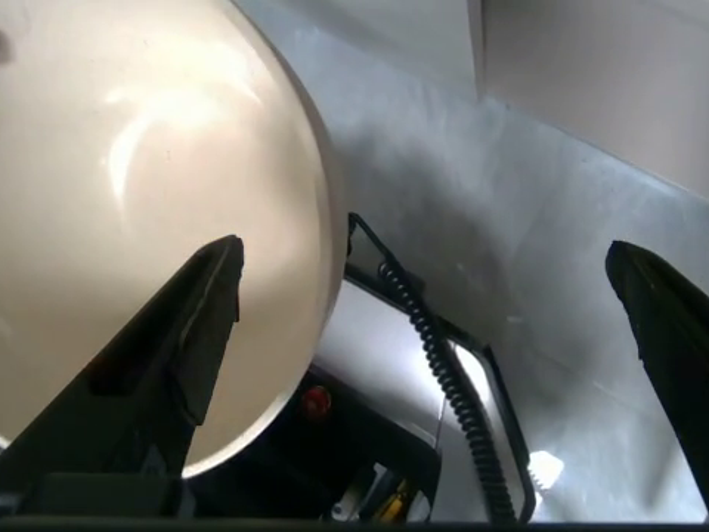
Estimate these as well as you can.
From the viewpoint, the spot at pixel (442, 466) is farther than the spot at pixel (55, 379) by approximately 247 millimetres.
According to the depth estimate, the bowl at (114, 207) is 200 millimetres from the camera.
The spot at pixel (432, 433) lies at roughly 428 millimetres from the camera.
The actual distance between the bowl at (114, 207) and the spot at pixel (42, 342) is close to 56 millimetres.
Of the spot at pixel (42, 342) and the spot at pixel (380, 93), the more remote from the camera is the spot at pixel (380, 93).
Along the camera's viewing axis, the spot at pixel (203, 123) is 184 millimetres out.
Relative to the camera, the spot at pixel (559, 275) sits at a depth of 604 millimetres.
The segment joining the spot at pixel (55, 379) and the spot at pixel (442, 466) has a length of 337 millimetres.
